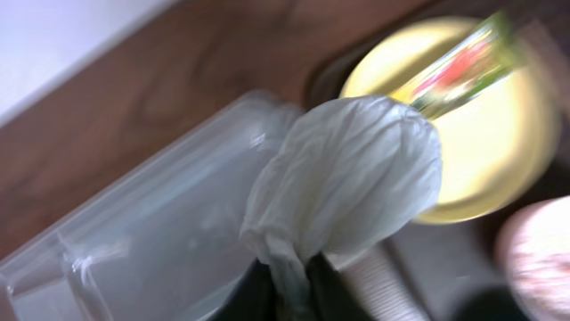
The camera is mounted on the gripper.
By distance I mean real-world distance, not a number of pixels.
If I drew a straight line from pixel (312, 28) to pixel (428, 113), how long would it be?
15.2 cm.

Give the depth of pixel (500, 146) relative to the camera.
27.5 cm.

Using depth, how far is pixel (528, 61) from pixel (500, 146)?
8.7 cm.

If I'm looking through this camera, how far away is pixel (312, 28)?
31.4 cm.

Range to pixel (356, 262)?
29.5 cm.

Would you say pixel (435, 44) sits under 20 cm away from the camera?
No.

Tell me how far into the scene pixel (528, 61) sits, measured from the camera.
27.7 cm.

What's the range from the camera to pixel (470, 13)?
28.7 cm.

